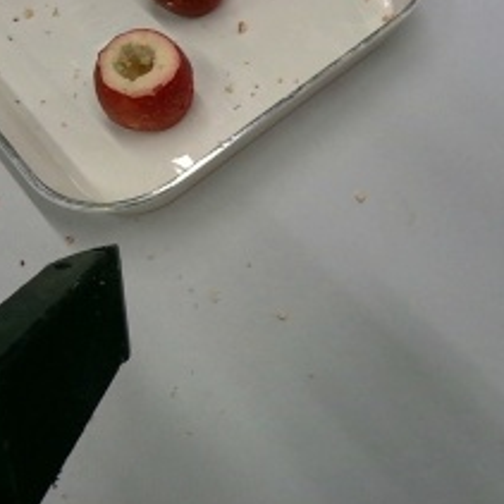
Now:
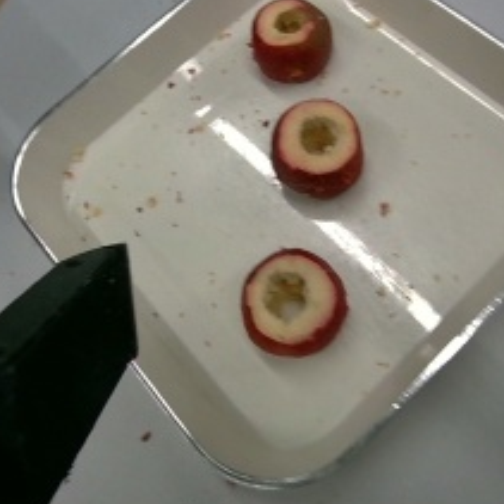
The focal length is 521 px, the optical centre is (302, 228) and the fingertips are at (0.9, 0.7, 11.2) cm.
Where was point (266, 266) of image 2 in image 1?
[120, 38]
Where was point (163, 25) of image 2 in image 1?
out of view
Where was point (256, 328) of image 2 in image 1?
[103, 82]
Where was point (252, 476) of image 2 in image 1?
[84, 202]
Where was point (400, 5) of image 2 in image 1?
out of view
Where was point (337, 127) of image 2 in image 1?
out of view
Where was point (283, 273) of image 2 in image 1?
[135, 47]
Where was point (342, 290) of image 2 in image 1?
[188, 64]
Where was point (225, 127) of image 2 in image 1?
out of view
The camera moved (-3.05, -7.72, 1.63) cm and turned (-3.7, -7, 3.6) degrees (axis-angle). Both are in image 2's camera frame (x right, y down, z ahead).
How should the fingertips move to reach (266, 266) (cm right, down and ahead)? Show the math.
Same point in image 1: (120, 38)
Lens distortion: small
With the camera's turn undone = (120, 38) rotated by (3.7, 7, -3.6) degrees = (173, 16)
Parallax in y = 16 - 266 = -250 px
Pixels from centre = 16 - 228 = -212 px
Depth = (focal length * move down - pixels from centre * move ahead) / parallax = (521 * (-7.72) - (-212) * 1.63) / (-250) = (-4022.12 - (-345.56)) / (-250) = -3676.56 / (-250) = 14.7 cm
Right of the camera = (x - centre x) * depth / focal length = (266 - 302) * 14.7 / 521 = -1.0 cm
Down from the camera = (y - centre y) * depth / focal length = (266 - 228) * 14.7 / 521 = 1.1 cm
From the fingertips = (right, down, depth) - fingertips = (-1.0, 1.1, 14.7) - (0.9, 0.7, 11.2) = (-1.9, 0.4, 3.5) cm
Is that point where the fingertips would close? no
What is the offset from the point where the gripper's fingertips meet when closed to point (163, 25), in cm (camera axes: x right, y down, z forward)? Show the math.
Same point in image 1: out of view, so can't triangulate
Depth by eye ≈ 18.9 cm
Right of the camera = (x - centre x) * depth / focal length = (163 - 302) * 18.9 / 521 = -5.0 cm
Down from the camera = (y - centre y) * depth / focal length = (25 - 228) * 18.9 / 521 = -7.4 cm
From the fingertips = (right, down, depth) - fingertips = (-5.0, -7.4, 18.9) - (0.9, 0.7, 11.2) = (-5.9, -8.1, 7.7) cm
Is that point where the fingertips would close? no
